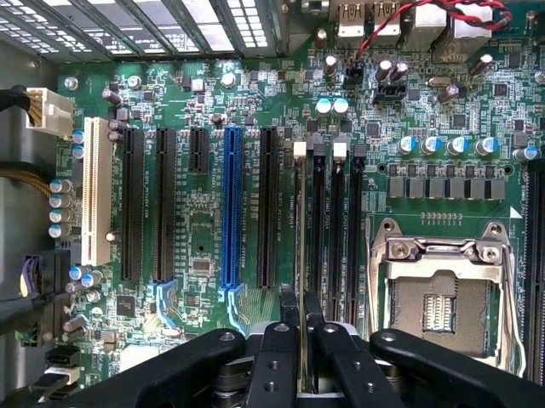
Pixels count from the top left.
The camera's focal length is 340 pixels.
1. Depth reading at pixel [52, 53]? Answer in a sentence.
That's 7.6 inches.
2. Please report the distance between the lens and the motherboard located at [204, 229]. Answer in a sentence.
The camera is 7.8 inches from the motherboard located at [204, 229].
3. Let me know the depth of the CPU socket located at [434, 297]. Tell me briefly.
Roughly 7.1 inches from the viewpoint.
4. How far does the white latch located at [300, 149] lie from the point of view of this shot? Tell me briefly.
Depth: 6.9 inches.
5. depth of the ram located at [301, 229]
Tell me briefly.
Around 7.3 inches.
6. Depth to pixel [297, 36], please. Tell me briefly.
Looks like 7.5 inches.
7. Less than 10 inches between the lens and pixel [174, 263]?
Yes
